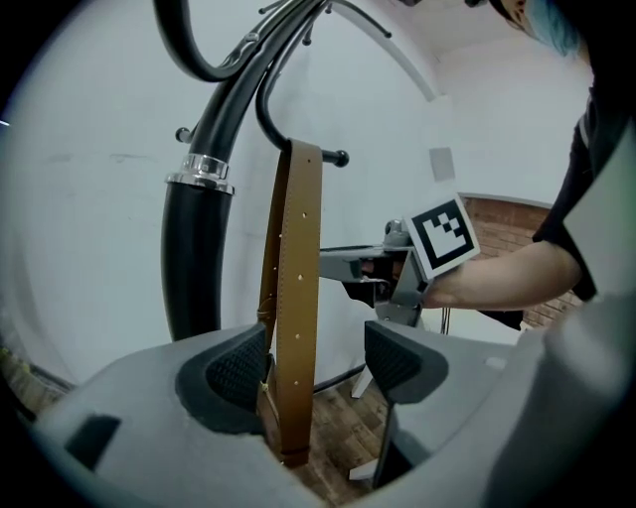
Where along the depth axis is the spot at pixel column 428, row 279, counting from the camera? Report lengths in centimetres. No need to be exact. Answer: roughly 11 cm
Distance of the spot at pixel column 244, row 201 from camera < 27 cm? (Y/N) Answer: N
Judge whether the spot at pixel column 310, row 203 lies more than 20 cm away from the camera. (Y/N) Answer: N
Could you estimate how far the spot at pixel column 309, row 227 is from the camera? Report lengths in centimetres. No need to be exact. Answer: roughly 10 cm
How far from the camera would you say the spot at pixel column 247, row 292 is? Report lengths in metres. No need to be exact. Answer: roughly 0.40 m
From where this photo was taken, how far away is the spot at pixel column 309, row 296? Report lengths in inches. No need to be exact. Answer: roughly 4 in
